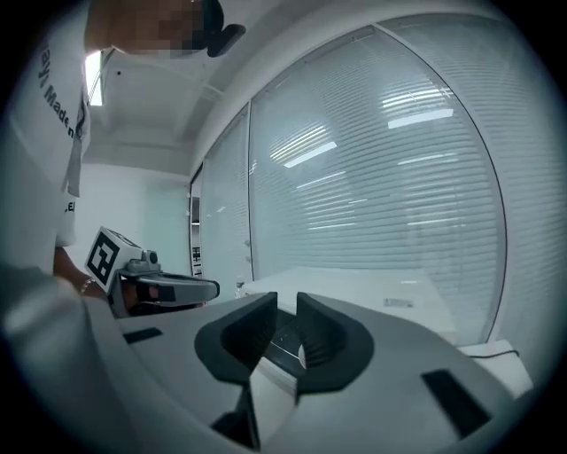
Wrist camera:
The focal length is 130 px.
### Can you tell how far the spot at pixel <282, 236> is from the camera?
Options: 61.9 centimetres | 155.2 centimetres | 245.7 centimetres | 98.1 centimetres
61.9 centimetres

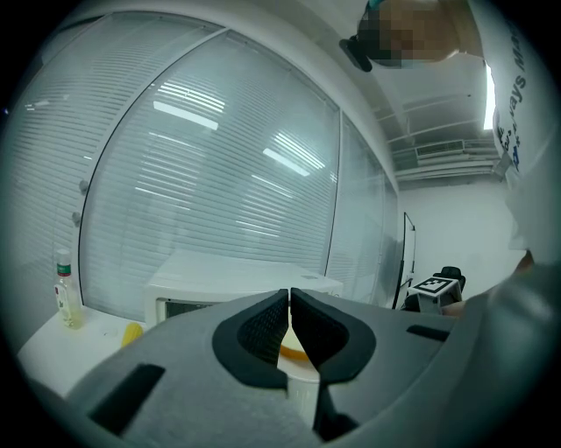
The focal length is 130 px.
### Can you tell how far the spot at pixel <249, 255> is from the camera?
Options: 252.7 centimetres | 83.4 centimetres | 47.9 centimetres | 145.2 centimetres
47.9 centimetres

